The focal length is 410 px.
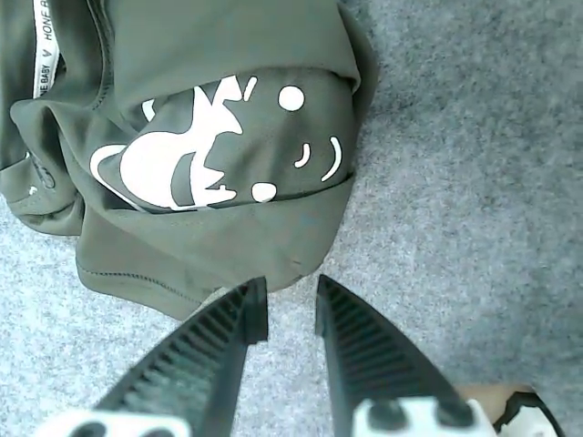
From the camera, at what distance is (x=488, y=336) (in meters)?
0.22

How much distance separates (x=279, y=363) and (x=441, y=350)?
0.301 feet

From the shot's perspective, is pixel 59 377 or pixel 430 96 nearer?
pixel 430 96

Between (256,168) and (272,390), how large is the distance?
0.14 metres

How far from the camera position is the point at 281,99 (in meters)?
0.16

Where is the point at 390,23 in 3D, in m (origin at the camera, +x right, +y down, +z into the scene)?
(0.047, -0.092, 0.194)

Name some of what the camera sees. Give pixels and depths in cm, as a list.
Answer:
- dark green shirt (229,209): 18.2 cm

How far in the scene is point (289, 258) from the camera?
197mm

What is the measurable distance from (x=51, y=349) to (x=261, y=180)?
186 mm

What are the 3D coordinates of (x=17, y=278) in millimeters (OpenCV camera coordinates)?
(-164, 35, 249)

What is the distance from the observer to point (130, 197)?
0.592ft

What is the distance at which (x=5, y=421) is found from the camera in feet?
0.89

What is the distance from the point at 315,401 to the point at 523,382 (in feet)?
0.38

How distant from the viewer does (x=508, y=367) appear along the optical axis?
22.5 cm

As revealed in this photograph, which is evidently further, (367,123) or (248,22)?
(367,123)

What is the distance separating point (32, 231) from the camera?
241mm

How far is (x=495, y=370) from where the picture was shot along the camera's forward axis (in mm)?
226

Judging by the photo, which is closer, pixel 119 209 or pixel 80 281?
pixel 119 209
